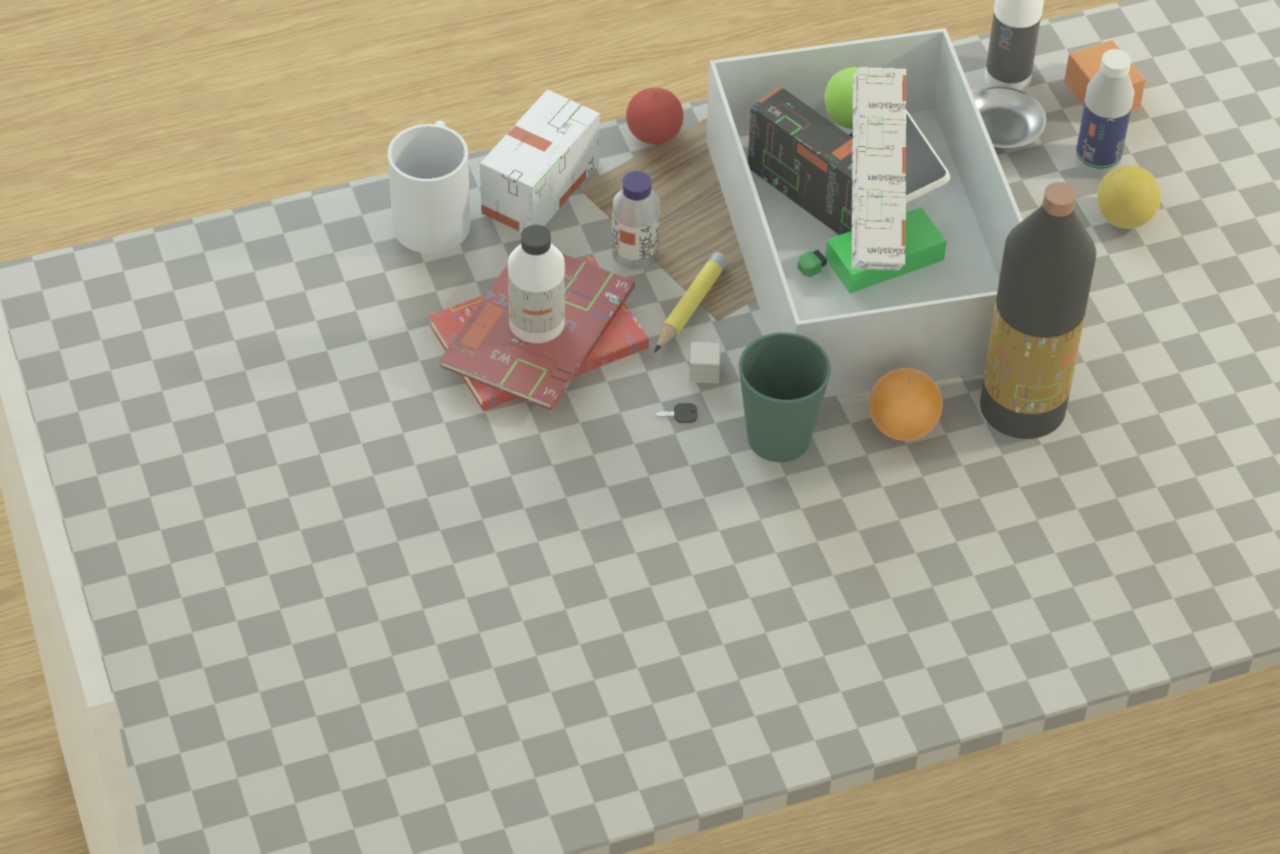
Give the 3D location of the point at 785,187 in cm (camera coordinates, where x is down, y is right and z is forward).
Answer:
(-25.6, 15.6, 328.9)

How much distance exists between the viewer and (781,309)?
308.8 cm

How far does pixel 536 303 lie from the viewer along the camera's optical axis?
308.4 centimetres

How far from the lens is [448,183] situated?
3.169 m

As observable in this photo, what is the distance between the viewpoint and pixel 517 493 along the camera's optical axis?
3.039m

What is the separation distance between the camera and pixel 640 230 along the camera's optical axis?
10.449 feet

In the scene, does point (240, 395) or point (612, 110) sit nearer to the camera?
point (240, 395)

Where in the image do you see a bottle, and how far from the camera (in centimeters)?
(536,287), 306.6 centimeters

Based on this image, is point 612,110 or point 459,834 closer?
point 459,834

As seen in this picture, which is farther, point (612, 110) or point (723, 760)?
point (612, 110)

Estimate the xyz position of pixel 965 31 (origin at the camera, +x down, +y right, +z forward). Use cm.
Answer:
(-61.5, 50.6, 478.2)

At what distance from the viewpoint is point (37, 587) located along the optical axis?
2987mm

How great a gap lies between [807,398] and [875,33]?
189.9cm

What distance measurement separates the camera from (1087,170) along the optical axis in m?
3.325

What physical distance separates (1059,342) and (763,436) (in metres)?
0.304

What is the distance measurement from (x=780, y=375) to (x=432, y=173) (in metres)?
0.463

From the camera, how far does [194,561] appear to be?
117.30 inches

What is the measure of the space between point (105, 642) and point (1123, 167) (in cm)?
117.5
